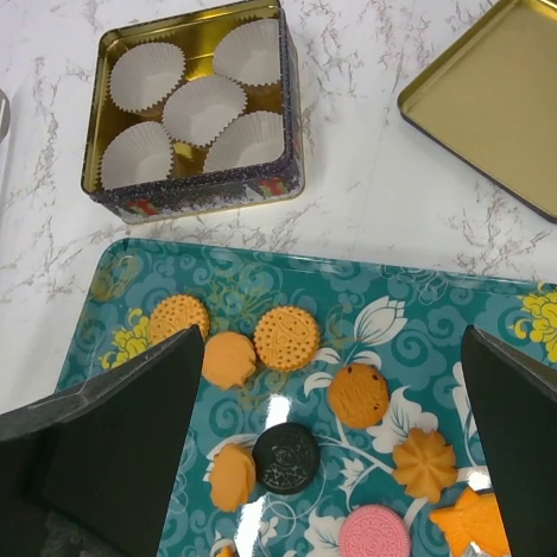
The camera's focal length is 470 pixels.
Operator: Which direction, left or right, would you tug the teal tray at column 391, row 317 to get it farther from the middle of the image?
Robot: right
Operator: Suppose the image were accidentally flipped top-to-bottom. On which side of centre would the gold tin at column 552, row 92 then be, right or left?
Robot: right
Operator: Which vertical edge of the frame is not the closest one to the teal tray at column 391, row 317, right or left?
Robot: left
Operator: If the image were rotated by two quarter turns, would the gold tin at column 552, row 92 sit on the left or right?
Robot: left
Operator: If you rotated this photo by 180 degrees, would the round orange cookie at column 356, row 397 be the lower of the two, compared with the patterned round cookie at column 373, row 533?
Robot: yes
